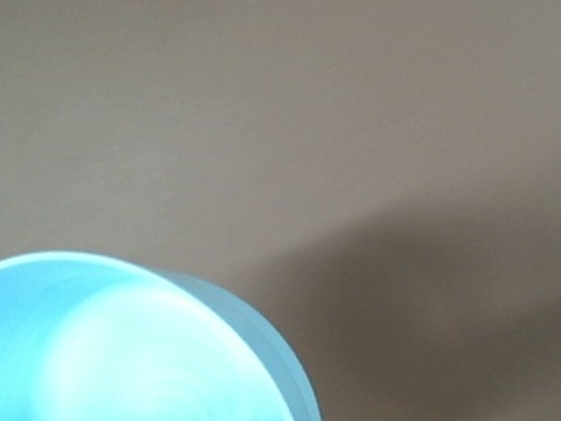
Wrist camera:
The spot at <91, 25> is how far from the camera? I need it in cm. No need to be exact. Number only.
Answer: 35
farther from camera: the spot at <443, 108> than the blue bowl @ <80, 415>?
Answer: yes
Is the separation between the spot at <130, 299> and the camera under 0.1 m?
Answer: no
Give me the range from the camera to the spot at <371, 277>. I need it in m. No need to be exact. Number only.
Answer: 0.33
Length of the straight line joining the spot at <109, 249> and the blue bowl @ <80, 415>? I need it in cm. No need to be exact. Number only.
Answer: 16
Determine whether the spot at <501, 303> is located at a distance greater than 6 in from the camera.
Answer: yes
